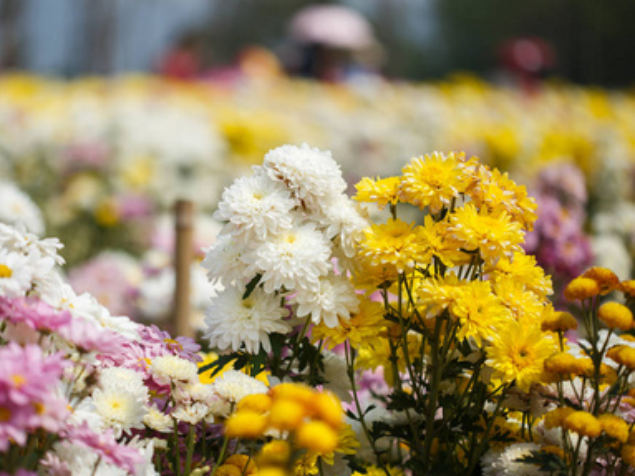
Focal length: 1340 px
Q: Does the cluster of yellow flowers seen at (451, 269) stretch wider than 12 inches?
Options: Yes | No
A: No
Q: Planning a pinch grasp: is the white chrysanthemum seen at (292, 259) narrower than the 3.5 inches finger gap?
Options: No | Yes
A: Yes
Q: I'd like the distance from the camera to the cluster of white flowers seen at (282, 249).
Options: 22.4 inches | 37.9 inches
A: 37.9 inches
